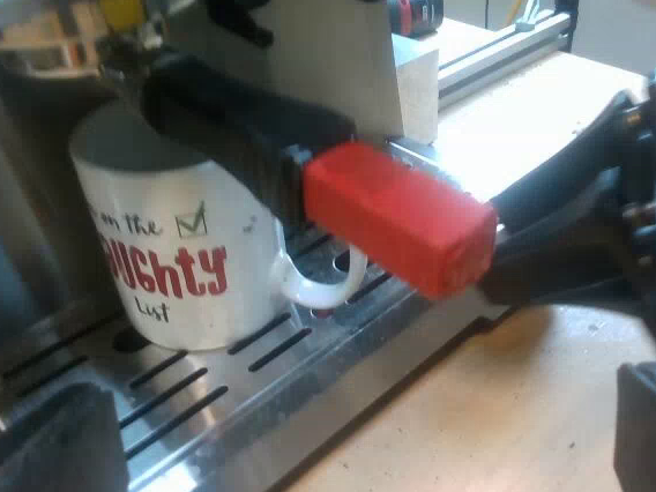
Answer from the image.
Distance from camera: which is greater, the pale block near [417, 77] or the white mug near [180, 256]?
The pale block.
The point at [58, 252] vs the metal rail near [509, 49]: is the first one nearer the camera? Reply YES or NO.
YES.
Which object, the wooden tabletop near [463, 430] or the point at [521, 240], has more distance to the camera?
The wooden tabletop near [463, 430].
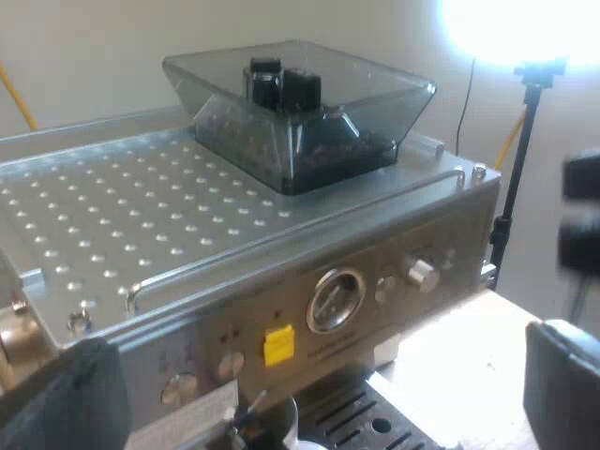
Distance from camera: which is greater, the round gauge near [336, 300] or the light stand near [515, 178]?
The light stand.
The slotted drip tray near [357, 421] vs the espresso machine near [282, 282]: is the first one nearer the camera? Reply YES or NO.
NO.
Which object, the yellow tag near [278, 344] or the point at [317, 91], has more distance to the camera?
The point at [317, 91].
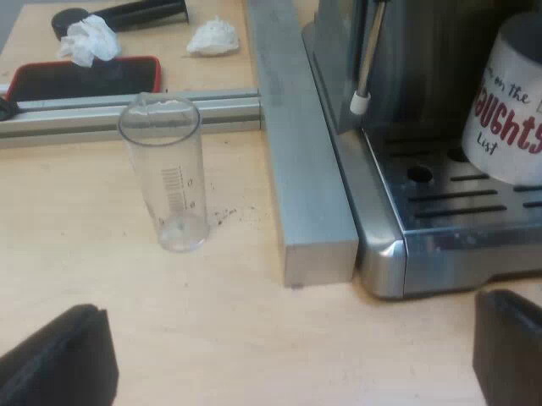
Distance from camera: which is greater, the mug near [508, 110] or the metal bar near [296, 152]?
The metal bar.
